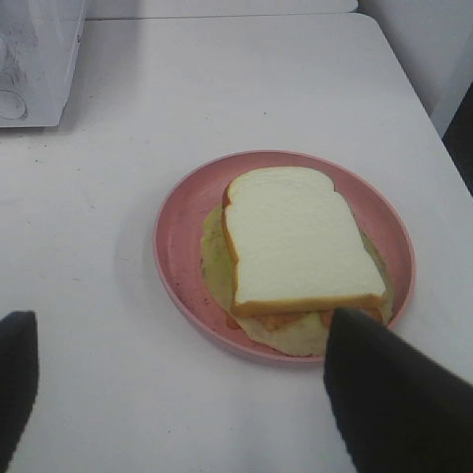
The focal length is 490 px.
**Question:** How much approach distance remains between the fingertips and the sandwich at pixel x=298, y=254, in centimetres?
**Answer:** 23.1

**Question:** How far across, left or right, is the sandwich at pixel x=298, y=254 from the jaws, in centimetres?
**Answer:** right by 9.2

